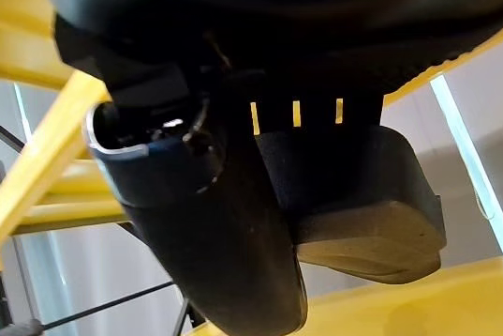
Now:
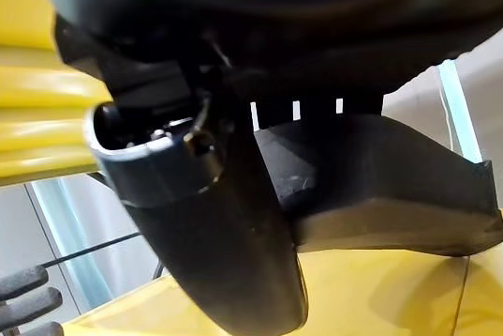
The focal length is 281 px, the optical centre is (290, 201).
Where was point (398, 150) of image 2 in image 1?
on the gripper
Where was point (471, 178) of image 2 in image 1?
moved
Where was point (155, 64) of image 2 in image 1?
on the gripper
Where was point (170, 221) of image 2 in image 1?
on the gripper
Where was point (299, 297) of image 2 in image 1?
on the gripper
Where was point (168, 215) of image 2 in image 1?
on the gripper
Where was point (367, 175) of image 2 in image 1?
moved
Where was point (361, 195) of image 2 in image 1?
moved
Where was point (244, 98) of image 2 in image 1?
on the gripper
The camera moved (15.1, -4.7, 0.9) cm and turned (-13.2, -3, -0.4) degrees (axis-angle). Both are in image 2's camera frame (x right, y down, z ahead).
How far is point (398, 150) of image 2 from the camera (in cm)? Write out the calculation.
In image 1: it moves with the camera, so can't triangulate
Estimated depth ~ 10.6 cm
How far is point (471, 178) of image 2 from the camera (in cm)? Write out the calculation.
In image 1: it moved, so can't triangulate
Estimated depth ~ 14.5 cm
